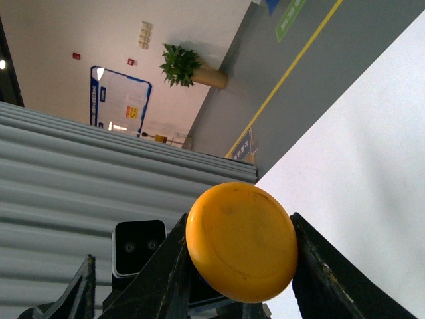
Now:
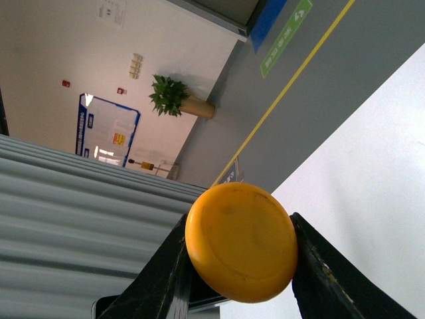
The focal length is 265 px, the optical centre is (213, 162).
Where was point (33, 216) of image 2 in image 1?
[53, 185]
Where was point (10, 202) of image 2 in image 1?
[30, 171]
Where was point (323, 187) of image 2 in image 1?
[347, 134]
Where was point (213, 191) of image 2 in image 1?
moved
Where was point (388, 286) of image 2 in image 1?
[420, 227]
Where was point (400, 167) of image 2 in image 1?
out of view
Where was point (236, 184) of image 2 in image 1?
moved
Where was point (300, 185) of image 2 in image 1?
[321, 136]
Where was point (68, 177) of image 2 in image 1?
[83, 147]
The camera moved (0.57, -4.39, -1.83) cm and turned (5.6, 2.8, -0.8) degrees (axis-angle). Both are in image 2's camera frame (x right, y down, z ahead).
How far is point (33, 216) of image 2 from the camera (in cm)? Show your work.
Same point in image 1: (53, 185)
Lens distortion: small
With the camera's turn undone = (53, 185) rotated by (-5.6, -2.8, 0.8) degrees = (32, 210)
Disparity in y = 210 - 216 = -6 px, too small to triangulate
Estimated depth ~ 160.4 cm
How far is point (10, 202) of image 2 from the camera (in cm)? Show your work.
Same point in image 1: (30, 171)
Lens distortion: small
With the camera's turn undone = (30, 171) rotated by (-5.6, -2.8, 0.8) degrees = (8, 195)
Disparity in y = 195 - 202 = -7 px, too small to triangulate
Estimated depth ~ 159.2 cm
